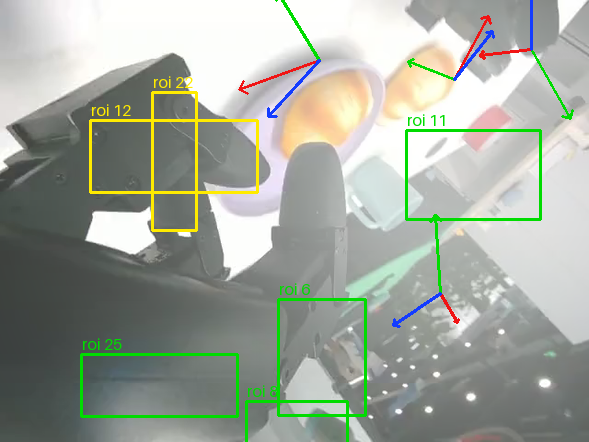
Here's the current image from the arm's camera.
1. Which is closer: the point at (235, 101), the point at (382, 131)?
point at (235, 101)
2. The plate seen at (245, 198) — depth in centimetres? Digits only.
37.7
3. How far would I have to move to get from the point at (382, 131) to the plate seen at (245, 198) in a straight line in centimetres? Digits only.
23.1
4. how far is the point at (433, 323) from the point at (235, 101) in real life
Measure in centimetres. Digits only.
404.9
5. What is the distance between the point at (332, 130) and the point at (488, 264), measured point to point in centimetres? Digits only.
390.3
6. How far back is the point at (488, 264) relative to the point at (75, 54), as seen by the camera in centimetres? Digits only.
348.0
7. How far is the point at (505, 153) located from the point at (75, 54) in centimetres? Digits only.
207.1
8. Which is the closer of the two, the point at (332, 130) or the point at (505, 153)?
point at (332, 130)
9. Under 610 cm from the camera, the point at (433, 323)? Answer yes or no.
yes
